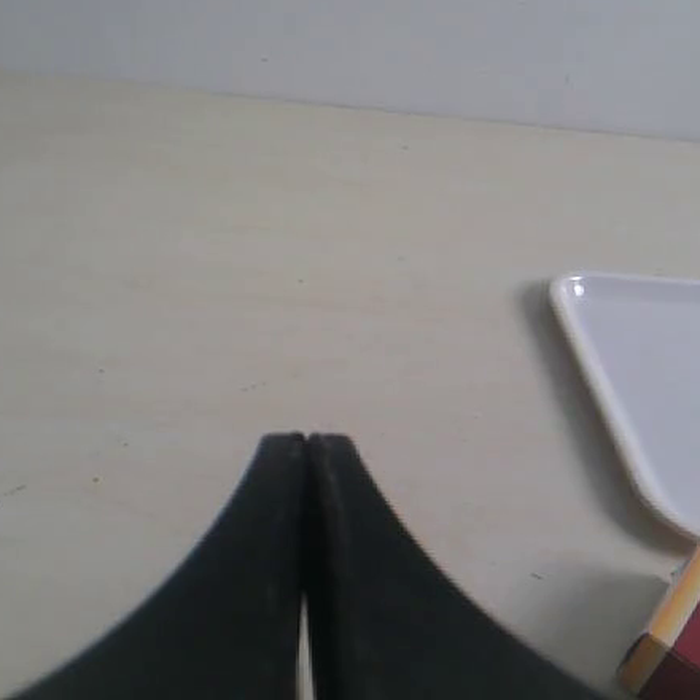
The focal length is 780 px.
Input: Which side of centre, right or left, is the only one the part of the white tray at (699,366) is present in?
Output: Right.
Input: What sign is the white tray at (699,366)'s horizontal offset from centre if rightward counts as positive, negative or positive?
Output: Positive.
